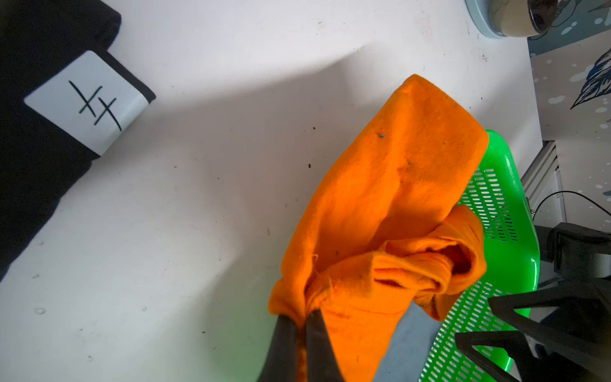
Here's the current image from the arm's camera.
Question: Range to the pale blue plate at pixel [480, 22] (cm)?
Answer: 35.8

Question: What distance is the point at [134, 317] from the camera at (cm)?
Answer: 16.9

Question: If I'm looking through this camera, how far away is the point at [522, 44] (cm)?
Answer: 44.8

